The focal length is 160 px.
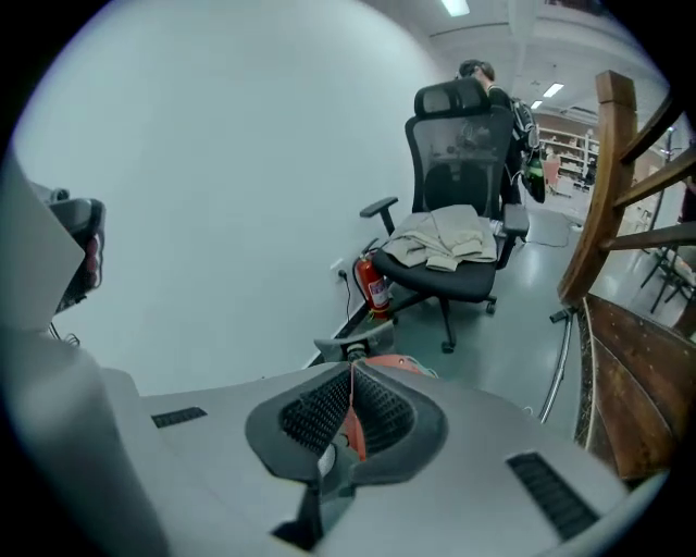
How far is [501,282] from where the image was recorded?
0.96 meters

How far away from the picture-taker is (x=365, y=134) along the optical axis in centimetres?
72.6

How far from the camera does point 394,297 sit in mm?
1193

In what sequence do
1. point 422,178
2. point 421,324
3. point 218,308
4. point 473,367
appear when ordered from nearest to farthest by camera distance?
point 218,308 < point 473,367 < point 422,178 < point 421,324

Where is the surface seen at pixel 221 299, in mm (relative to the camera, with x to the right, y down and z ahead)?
(-466, 66, 497)

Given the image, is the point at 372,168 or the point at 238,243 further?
the point at 372,168

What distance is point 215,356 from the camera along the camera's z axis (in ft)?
1.67

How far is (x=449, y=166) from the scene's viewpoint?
65.5 cm

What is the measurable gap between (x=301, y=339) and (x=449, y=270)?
0.74m

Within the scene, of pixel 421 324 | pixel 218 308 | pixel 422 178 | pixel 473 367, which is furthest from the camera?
pixel 421 324

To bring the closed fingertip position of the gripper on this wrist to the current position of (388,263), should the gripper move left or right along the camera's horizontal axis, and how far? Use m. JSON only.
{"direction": "right", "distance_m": 0.172}

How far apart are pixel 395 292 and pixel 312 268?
71.9 cm

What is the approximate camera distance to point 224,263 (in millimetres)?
482

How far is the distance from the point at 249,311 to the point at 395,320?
32.30 inches

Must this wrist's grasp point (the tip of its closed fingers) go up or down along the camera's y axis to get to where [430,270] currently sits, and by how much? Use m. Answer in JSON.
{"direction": "up", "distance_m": 0.097}

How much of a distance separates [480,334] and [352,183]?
43.14 inches

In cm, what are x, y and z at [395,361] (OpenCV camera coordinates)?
(11.2, 20.8, 39.4)

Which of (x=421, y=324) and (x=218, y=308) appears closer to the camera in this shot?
(x=218, y=308)

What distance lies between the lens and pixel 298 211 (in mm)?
624

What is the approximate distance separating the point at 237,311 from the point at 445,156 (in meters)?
1.17

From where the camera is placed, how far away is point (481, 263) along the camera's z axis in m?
0.53

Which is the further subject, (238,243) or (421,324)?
(421,324)

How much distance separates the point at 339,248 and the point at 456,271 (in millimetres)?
541

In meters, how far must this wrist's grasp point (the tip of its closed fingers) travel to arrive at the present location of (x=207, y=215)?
0.60

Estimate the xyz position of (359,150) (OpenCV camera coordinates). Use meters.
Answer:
(0.040, -0.688, 0.733)

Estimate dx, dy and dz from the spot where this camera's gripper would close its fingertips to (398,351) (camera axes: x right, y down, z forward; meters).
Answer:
(0.275, 0.352, 0.777)

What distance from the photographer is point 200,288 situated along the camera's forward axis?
1.442 ft
